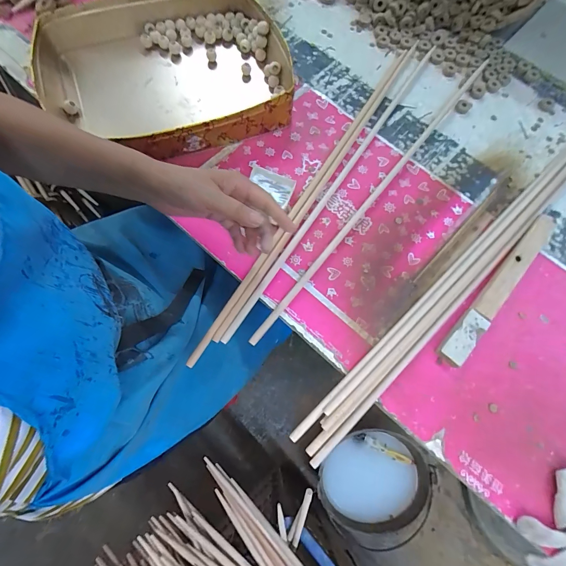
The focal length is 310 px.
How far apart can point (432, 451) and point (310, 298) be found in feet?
0.80

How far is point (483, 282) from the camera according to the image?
45.0 cm

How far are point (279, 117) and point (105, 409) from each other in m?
0.47

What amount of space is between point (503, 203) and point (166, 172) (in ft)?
1.67

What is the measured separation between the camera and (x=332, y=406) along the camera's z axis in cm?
37.9

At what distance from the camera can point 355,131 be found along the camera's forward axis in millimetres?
537

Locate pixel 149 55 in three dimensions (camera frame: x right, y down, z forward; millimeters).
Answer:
(-242, -411, 562)

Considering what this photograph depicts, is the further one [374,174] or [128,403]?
[374,174]

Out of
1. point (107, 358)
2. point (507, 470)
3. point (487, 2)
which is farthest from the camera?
point (487, 2)

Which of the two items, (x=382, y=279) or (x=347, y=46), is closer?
(x=382, y=279)

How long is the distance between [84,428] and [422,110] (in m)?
0.68

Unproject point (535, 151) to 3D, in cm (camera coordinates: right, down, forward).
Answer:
(44.2, -23.1, 54.4)

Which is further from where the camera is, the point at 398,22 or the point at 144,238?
the point at 398,22

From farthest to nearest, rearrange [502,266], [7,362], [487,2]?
[487,2] → [502,266] → [7,362]

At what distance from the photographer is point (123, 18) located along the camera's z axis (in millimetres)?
571

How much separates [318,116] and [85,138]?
375 millimetres

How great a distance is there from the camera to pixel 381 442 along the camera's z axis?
2.774 ft

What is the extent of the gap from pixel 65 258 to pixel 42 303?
0.268 ft

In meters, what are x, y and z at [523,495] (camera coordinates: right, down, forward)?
(0.287, 0.253, 0.371)

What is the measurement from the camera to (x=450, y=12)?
24.56 inches

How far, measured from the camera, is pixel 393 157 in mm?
520

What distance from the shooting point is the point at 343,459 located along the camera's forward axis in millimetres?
832

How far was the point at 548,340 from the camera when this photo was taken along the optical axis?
437 mm
